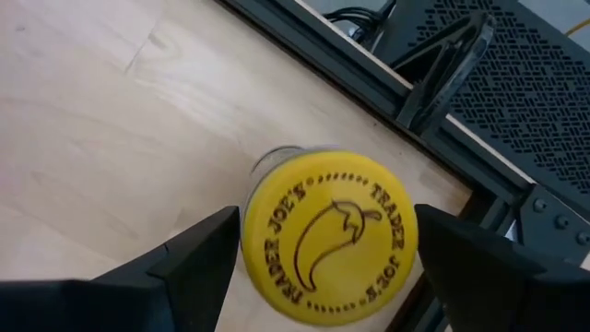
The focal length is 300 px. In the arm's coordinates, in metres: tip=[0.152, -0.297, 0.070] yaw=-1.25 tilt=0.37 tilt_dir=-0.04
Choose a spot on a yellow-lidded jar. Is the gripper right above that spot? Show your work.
Yellow-lidded jar: at (330, 229)
Spot straight below the gripper: (326, 217)
Offset right in the picture ~ -0.006 m
Offset up in the picture ~ 0.002 m
Picture right, in the arm's axes = (cos(yaw), sin(yaw)) = (cos(-1.25), sin(-1.25)) = (0.315, -0.949)
Picture up, in the arm's axes = (-sin(yaw), cos(yaw)) = (0.949, 0.315)
Move = offset right * picture right + offset up * picture up = -0.006 * (0.315, -0.949) + 0.002 * (0.949, 0.315) = (0.000, 0.006) m
Target = tip + move = (0.152, -0.297) + (0.000, 0.006) = (0.152, -0.291) m
Distance to move = sqrt(0.000**2 + 0.006**2) = 0.006 m
Lined up (within 0.02 m)? 0.006 < 0.02, so yes
